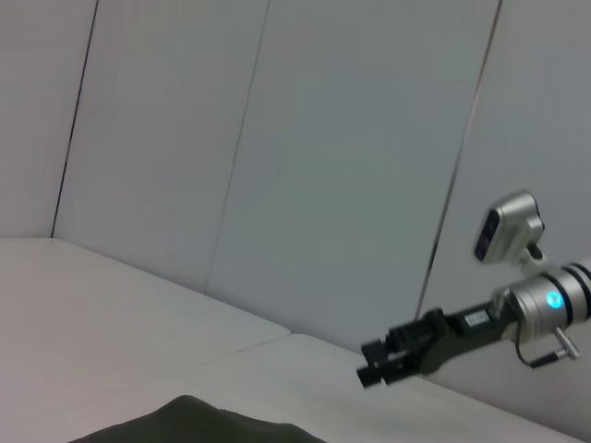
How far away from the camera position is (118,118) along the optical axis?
1.111 metres

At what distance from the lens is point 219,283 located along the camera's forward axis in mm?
1002

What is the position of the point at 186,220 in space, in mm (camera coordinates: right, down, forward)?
(-190, -9, 1037)

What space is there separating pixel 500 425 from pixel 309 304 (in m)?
0.334

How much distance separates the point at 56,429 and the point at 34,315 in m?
0.281

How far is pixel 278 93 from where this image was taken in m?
0.963

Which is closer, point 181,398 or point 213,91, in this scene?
point 181,398

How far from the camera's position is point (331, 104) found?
919 millimetres

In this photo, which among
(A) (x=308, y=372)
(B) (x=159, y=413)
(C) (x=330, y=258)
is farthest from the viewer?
(C) (x=330, y=258)

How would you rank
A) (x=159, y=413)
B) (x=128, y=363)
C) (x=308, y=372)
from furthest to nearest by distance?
1. (x=308, y=372)
2. (x=128, y=363)
3. (x=159, y=413)

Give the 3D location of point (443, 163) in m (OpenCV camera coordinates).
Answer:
(0.230, -0.091, 0.839)

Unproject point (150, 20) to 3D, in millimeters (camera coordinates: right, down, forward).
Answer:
(-265, -391, 1084)

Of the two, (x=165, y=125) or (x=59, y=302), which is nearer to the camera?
(x=59, y=302)

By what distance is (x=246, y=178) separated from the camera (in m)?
0.985

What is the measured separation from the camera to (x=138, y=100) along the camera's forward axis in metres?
1.092

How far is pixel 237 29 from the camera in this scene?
1.001 metres

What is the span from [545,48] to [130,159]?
2.428 ft

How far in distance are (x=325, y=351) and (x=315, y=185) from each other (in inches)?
10.52

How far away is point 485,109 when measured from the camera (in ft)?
2.678

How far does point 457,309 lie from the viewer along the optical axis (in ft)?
2.697

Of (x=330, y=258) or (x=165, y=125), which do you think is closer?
(x=330, y=258)

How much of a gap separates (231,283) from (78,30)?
1.911 ft

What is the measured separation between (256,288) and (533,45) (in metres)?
0.564
